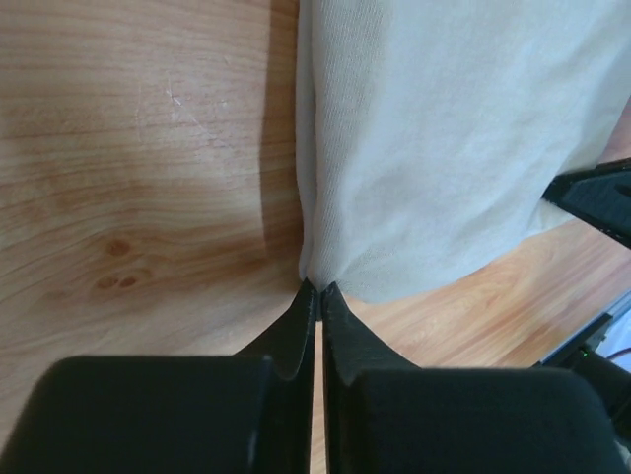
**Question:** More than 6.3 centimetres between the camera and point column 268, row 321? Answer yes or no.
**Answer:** Yes.

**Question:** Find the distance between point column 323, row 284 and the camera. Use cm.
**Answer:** 14.0 centimetres.

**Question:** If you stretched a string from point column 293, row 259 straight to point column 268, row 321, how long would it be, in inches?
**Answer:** 1.1 inches.

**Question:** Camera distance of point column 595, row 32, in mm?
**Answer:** 175 millimetres.

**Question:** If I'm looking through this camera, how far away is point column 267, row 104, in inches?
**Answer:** 4.3 inches.

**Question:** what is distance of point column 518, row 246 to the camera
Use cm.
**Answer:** 25.1 centimetres.

